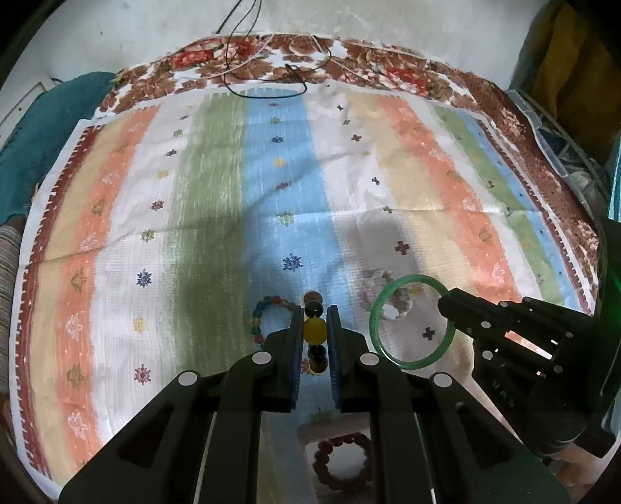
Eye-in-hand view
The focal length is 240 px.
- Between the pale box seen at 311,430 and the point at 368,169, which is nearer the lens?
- The nearer one is the pale box seen at 311,430.
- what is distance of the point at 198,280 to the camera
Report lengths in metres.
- It's 0.247 m away.
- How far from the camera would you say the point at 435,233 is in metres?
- About 0.316 m from the camera.
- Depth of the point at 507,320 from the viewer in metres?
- Its depth is about 0.121 m.
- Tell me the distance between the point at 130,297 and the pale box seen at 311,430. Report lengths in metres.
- My estimate is 0.251 m.
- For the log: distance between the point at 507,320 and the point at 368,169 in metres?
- 0.299 m
